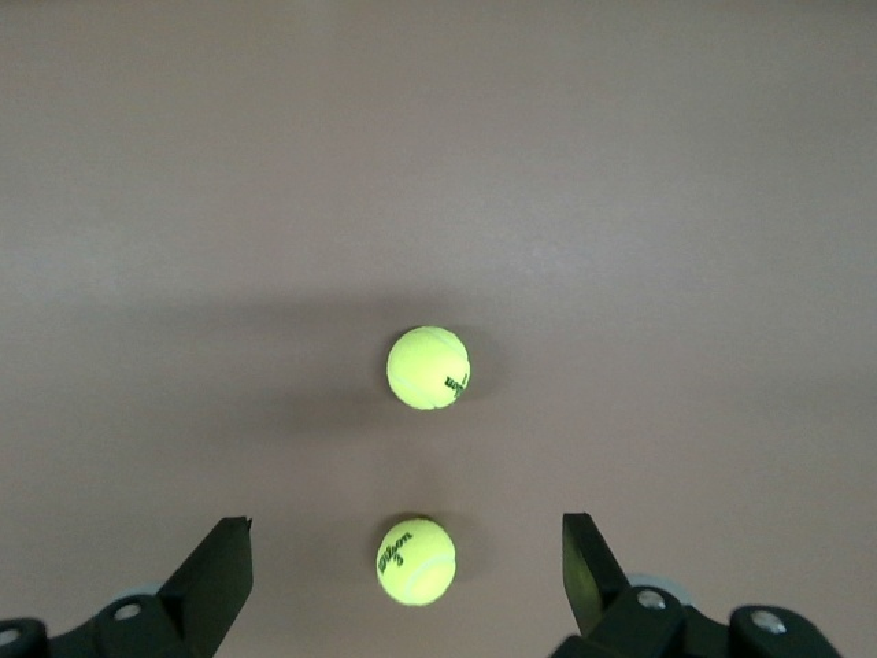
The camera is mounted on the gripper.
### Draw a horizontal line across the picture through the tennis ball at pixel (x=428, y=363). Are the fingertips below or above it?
below

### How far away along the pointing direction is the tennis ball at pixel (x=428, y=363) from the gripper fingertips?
about 0.254 m

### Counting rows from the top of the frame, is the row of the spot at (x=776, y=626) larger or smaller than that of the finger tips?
larger

